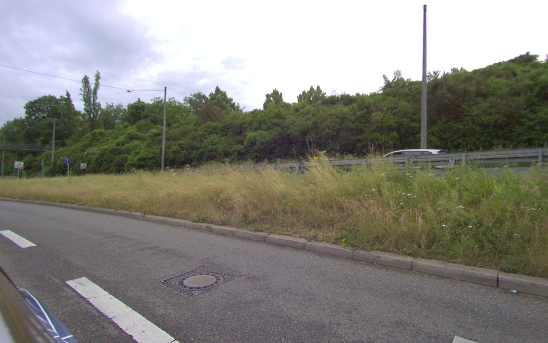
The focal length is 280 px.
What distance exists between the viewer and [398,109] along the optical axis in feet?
73.2

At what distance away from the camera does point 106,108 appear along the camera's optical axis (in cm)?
7748

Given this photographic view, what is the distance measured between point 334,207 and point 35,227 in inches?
337

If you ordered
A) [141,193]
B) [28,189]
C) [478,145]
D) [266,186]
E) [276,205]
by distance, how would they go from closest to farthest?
1. [276,205]
2. [266,186]
3. [141,193]
4. [28,189]
5. [478,145]

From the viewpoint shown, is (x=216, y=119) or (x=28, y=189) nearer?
(x=28, y=189)

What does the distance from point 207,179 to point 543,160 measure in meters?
9.67

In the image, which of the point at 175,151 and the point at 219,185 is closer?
the point at 219,185

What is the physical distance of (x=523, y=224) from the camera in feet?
13.8

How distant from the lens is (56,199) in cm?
1502

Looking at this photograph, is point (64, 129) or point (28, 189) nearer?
point (28, 189)

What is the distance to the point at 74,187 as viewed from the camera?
1662 centimetres

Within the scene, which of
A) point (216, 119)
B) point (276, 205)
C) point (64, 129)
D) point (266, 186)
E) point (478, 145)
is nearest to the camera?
point (276, 205)

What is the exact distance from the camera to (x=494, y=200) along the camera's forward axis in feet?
17.0

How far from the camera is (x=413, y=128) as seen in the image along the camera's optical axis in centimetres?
2103

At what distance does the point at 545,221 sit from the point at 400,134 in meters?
19.3

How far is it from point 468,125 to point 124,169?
1661 inches

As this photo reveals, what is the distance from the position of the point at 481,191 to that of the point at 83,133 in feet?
258

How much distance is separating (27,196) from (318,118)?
74.3ft

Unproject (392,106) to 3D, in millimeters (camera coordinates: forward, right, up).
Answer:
(23301, 10023, 5121)

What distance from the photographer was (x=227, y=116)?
149 ft

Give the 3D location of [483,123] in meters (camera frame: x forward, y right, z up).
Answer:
(18.47, 13.87, 2.98)

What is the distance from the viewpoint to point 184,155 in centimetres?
3453

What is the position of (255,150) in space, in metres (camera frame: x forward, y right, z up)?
(30.14, -1.53, 2.04)
